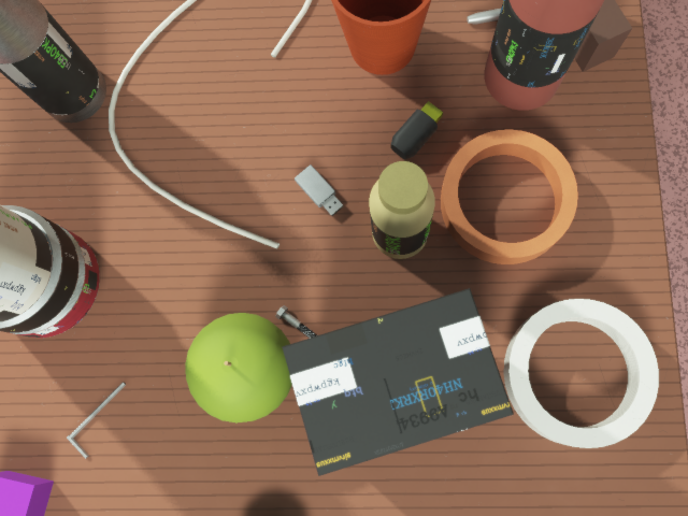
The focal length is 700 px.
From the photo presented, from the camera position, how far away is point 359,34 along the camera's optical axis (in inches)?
19.34

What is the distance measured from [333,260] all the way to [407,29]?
17.5 cm

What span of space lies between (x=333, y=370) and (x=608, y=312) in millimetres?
230

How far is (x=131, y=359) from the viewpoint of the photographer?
52.5 centimetres

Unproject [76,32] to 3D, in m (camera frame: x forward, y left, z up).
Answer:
(0.586, 0.222, 0.187)

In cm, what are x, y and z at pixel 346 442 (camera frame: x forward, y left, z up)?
(35.2, -0.1, -9.3)

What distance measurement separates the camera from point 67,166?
56.1cm

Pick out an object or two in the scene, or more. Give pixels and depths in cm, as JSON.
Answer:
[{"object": "plug", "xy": [416, 131], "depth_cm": 52.8}, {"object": "bolt", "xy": [295, 321], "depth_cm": 51.5}]

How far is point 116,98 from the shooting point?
567 mm

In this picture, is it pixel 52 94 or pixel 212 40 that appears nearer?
pixel 52 94

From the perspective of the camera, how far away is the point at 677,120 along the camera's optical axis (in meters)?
1.17

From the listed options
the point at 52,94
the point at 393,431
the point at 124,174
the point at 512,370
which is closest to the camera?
the point at 393,431

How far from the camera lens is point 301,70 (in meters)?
0.57

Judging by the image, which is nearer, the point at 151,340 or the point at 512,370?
the point at 512,370

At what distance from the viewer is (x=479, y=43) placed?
0.56m

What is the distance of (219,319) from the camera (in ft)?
1.56

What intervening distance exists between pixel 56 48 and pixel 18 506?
12.39 inches

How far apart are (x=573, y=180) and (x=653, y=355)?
0.444ft
